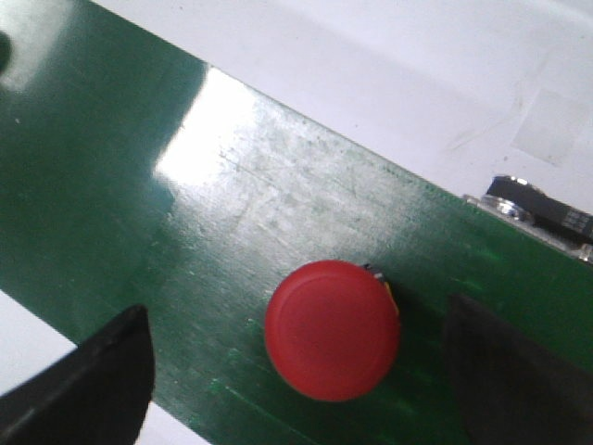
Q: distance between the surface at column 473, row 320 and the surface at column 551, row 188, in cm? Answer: About 19.7 cm.
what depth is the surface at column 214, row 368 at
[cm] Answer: About 20.4 cm.
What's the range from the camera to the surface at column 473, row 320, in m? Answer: About 0.099 m.
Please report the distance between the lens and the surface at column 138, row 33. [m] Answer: About 0.234 m.
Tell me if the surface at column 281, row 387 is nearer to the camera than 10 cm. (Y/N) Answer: N.
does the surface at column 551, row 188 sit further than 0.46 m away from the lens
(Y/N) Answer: N.
